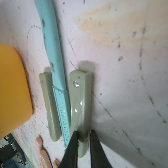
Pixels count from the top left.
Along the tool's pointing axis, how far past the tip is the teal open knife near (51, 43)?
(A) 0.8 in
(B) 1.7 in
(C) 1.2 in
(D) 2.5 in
C
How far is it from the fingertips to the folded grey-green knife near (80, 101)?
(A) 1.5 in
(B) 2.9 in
A
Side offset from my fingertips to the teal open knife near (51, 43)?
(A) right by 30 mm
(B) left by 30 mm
B
